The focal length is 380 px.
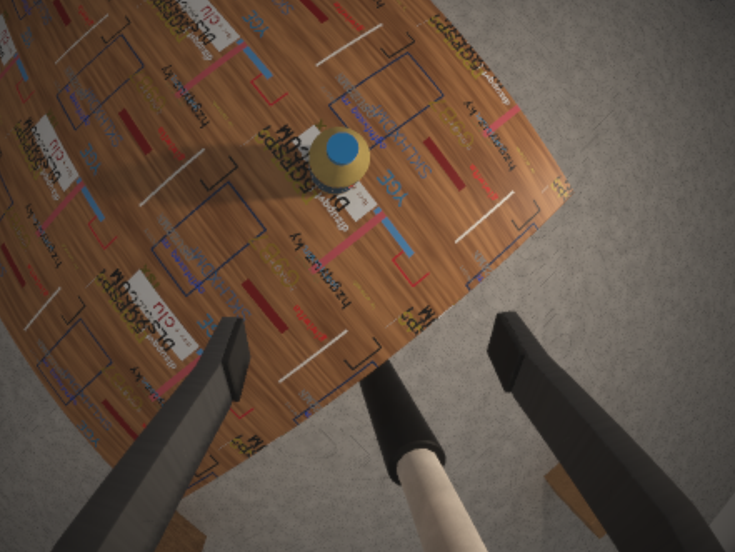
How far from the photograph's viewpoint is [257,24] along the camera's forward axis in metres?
0.431

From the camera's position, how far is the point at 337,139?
33.6 cm

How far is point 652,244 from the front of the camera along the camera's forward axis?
4.964ft

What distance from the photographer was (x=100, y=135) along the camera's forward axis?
1.369ft

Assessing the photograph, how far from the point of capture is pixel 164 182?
44.1 cm

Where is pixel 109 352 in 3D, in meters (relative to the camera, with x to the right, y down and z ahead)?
(-0.370, 0.118, 0.455)

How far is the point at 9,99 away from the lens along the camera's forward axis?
0.376 m

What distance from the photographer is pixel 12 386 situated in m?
1.158

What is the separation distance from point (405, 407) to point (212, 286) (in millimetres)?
377

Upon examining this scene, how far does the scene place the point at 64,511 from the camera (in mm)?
1257

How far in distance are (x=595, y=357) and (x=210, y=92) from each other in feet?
5.854

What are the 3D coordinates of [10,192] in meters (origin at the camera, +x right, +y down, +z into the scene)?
(-0.559, -0.120, 0.400)

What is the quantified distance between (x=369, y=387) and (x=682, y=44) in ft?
8.554
